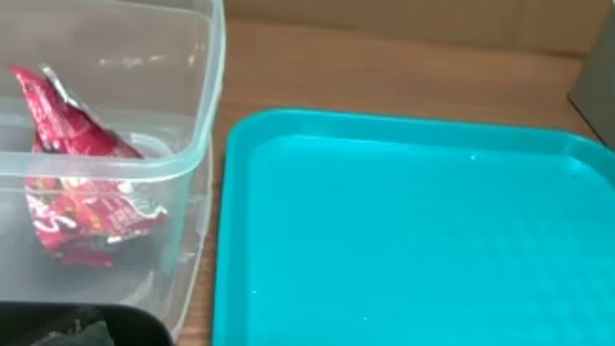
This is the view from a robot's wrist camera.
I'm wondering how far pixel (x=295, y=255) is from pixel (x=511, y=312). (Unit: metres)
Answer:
0.123 m
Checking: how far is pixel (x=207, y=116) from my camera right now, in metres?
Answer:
0.259 m
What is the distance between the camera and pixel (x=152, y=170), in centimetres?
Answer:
22.8 cm
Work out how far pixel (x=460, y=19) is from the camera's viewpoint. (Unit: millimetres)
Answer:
616 mm
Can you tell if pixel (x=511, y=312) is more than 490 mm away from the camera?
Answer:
no
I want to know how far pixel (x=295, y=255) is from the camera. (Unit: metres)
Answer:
0.348 m
